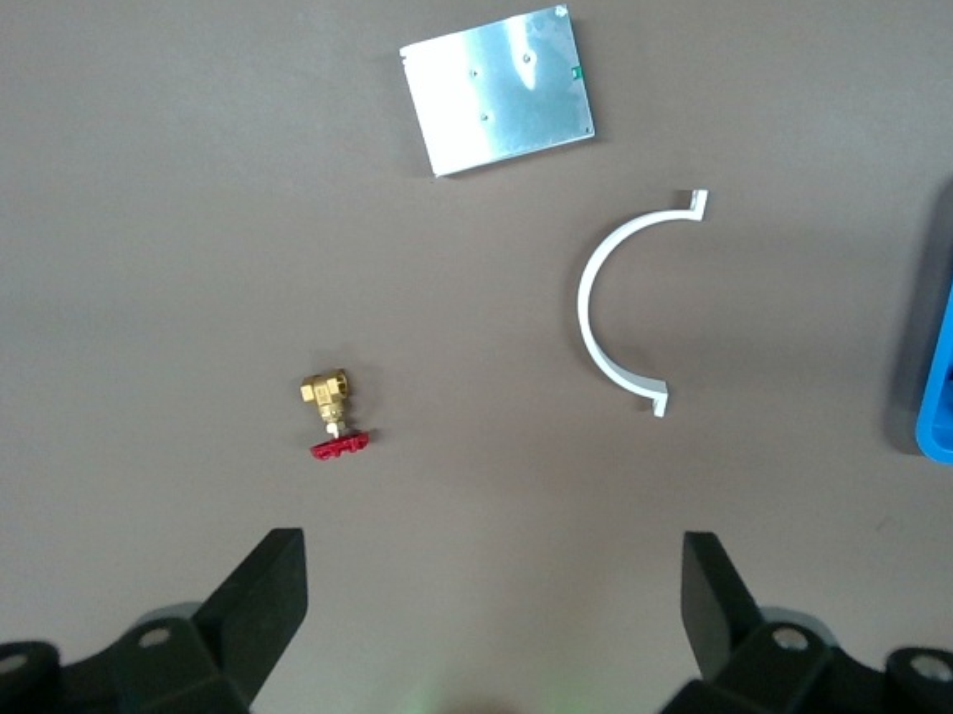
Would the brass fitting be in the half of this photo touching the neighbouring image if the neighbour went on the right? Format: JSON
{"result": "no"}
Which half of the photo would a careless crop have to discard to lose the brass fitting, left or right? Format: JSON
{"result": "left"}
